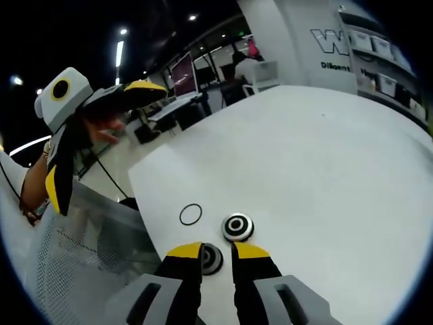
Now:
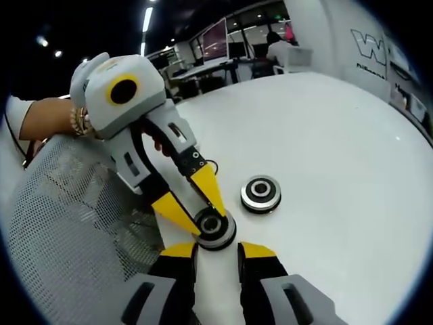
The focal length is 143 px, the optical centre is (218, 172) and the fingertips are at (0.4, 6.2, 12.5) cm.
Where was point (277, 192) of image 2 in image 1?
[249, 224]
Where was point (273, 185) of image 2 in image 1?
[245, 219]
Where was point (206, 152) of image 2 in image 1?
[188, 196]
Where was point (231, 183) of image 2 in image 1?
[213, 221]
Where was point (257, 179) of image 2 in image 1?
[232, 217]
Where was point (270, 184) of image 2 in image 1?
[243, 219]
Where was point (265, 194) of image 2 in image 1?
[240, 228]
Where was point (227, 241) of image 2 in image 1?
[216, 268]
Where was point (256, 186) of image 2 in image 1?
[232, 223]
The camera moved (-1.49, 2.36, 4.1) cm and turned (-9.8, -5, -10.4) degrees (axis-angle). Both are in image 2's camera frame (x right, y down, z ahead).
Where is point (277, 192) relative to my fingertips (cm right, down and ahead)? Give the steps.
Match in image 1: (249, 224)
Lens distortion: too large to triangulate
Depth by eye ≈ 13.4 cm
Right of the camera ≈ 5.9 cm
Down from the camera ≈ 2.0 cm
From the fingertips = (right, down, depth) − fingertips = (5.9, 2.0, 13.4) − (0.4, 6.2, 12.5) = (5.5, -4.2, 0.9) cm
If I closed now, would that point be between the fingertips? no
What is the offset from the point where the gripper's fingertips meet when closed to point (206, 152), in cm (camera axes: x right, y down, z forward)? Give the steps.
Match in image 1: (188, 196)
Lens distortion: too large to triangulate
Depth by eye ≈ 23.8 cm
Right of the camera = (x − centre x) × depth ÷ focal length = (206 − 218) × 23.8 ÷ 143 = -2.0 cm
Down from the camera = (y − centre y) × depth ÷ focal length = (152 − 172) × 23.8 ÷ 143 = -3.3 cm
From the fingertips = (right, down, depth) − fingertips = (-2.0, -3.3, 23.8) − (0.4, 6.2, 12.5) = (-2.4, -9.5, 11.3) cm
If I closed now, would that point be between the fingertips? no
